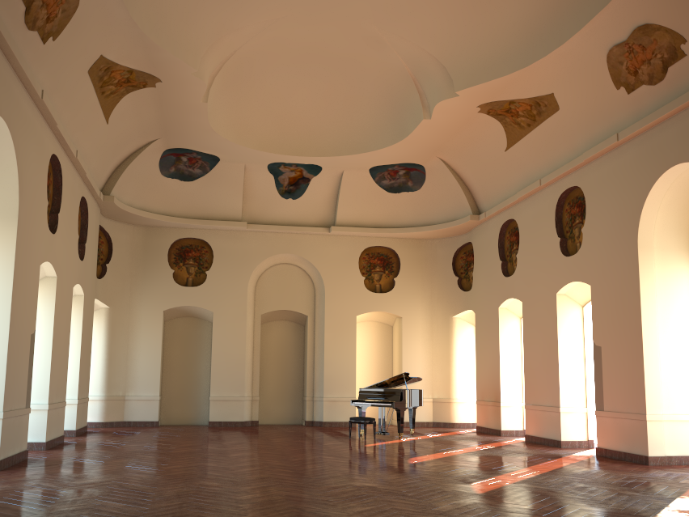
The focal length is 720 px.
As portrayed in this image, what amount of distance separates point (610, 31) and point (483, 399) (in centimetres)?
983

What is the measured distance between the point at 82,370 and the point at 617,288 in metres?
11.1

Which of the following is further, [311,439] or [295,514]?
[311,439]

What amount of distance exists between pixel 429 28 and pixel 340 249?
25.9 ft

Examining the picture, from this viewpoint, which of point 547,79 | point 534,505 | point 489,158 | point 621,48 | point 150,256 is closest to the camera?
point 534,505

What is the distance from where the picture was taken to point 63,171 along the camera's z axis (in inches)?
512

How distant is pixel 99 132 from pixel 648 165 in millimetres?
10260

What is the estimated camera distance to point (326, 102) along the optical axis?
57.1 ft

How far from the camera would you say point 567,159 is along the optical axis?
46.6ft

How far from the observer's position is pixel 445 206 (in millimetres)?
19292

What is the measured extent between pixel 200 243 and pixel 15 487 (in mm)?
11943

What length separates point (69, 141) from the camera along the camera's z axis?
1270 centimetres

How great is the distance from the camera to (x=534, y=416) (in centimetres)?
1519

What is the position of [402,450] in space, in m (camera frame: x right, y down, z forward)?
(1.06, 3.53, 13.15)

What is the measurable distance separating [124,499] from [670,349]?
8.77 metres

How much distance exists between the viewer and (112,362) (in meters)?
18.3

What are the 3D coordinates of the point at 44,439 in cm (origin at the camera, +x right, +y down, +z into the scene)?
(-519, 314, 1227)

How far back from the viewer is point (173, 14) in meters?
12.2

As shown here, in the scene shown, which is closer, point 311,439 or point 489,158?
point 311,439

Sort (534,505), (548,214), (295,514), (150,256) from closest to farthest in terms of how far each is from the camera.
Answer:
(295,514), (534,505), (548,214), (150,256)

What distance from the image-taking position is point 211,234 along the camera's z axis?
64.3 ft

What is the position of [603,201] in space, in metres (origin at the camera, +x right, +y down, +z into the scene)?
(4.63, -1.02, 12.92)

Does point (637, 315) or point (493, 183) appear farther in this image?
point (493, 183)
